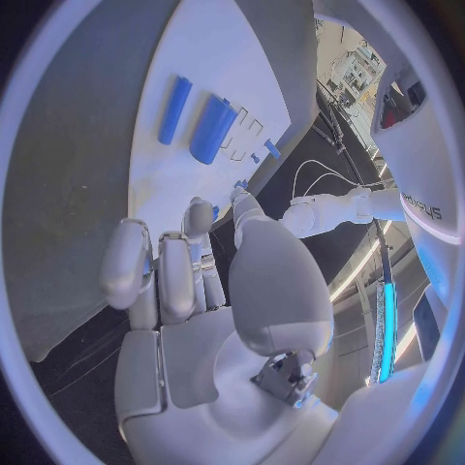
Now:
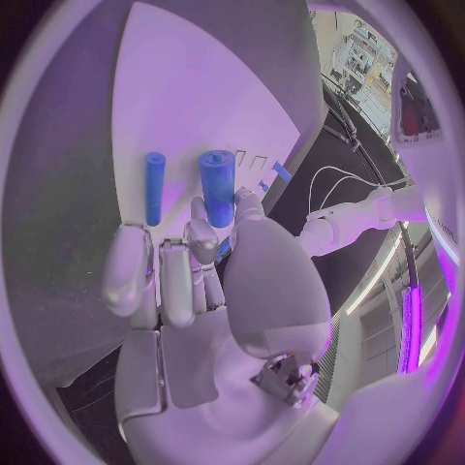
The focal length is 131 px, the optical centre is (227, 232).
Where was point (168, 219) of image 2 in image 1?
[175, 152]
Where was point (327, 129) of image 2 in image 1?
[316, 129]
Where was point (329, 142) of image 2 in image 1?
[317, 142]
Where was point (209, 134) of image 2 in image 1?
[225, 87]
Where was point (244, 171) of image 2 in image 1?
[244, 131]
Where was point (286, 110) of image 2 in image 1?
[283, 94]
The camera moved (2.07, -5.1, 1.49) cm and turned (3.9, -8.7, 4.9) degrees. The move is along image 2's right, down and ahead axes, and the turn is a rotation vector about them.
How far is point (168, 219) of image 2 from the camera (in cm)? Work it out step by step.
Same point in image 1: (175, 152)
Lens distortion: too large to triangulate
Depth by eye ≈ 13.8 cm
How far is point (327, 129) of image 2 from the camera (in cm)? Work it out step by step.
Same point in image 1: (316, 129)
Lens distortion: too large to triangulate
Depth by eye ≈ 49.5 cm
